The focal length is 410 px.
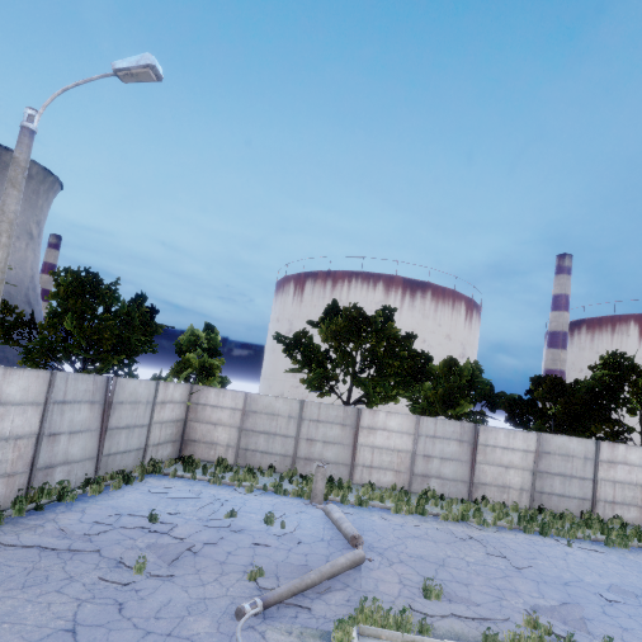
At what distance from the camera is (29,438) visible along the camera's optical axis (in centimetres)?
1159

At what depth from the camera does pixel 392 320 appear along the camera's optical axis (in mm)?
22931

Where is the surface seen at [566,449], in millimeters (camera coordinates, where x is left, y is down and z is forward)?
(-11903, 6287, 18254)

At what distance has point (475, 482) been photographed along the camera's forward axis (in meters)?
18.4

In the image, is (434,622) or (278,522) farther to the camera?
(278,522)

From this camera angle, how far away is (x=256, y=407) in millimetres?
20395

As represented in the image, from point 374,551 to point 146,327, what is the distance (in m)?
14.6

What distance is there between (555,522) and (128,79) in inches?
795

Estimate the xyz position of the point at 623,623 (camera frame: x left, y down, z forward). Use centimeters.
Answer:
(-676, 678, 798)

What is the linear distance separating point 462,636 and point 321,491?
8.32 meters

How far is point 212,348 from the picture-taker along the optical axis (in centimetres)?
2275

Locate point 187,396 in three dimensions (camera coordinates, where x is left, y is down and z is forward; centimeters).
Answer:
(663, 393, 2073)

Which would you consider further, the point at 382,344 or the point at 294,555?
the point at 382,344

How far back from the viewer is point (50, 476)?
40.8 feet

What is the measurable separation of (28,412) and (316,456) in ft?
39.2

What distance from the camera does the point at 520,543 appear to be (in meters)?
12.8

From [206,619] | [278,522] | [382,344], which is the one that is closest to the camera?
[206,619]

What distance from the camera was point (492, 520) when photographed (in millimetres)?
14329

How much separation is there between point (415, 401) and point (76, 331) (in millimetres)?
19050

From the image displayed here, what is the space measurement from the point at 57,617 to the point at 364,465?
47.5ft

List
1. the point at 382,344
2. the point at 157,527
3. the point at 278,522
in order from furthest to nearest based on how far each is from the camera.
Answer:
the point at 382,344 > the point at 278,522 > the point at 157,527

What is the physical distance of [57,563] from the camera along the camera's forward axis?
8.33 metres

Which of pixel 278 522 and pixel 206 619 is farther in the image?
pixel 278 522
